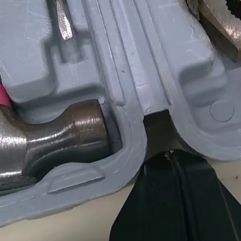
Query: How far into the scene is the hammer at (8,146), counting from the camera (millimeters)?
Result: 92 mm.
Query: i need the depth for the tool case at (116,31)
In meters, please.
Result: 0.101 m.
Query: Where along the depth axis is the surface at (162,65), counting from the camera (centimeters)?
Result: 9.5 cm.
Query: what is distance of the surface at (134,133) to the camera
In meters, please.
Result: 0.088 m.
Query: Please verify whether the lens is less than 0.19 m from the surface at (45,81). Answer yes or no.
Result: Yes.
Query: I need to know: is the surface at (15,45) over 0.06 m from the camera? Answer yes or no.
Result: Yes.
